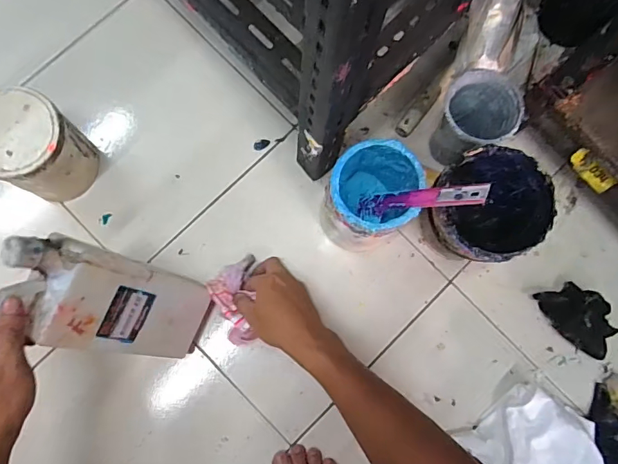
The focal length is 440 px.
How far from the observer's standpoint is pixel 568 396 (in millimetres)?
575

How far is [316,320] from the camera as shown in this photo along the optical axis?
0.456 metres

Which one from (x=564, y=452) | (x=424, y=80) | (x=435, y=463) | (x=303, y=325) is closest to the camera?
(x=435, y=463)

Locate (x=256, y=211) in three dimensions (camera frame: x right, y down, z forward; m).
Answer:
(-0.072, -0.027, 0.604)

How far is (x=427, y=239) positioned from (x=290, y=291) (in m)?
0.227

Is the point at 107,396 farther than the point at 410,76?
No

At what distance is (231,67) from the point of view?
2.002 ft

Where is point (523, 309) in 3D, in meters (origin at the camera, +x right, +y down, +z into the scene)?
(0.289, 0.106, 0.594)

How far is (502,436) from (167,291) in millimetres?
445

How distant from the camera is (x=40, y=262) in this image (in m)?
0.367

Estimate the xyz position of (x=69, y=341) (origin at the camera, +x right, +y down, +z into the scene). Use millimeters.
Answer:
(-217, 99, 385)

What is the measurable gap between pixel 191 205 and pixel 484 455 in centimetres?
49.4

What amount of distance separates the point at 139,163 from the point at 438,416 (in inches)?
20.36

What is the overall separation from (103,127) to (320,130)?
32.3 centimetres

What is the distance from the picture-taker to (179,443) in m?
0.536

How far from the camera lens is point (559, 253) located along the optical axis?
618 mm

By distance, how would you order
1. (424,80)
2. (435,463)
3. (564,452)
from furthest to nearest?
(424,80)
(564,452)
(435,463)

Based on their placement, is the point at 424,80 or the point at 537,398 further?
the point at 424,80

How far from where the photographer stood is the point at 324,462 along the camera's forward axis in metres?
0.534

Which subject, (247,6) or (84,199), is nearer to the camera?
(247,6)

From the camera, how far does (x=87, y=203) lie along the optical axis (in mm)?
584

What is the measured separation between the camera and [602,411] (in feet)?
1.857

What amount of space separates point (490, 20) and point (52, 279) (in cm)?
54.5
